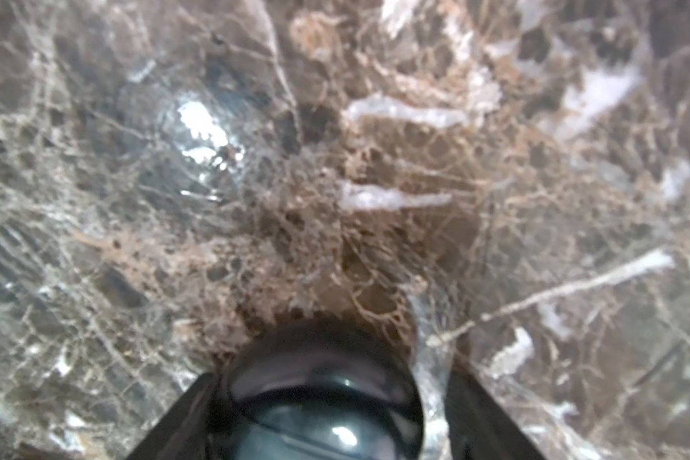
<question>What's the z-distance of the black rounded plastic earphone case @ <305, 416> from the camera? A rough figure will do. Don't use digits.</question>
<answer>eight centimetres</answer>
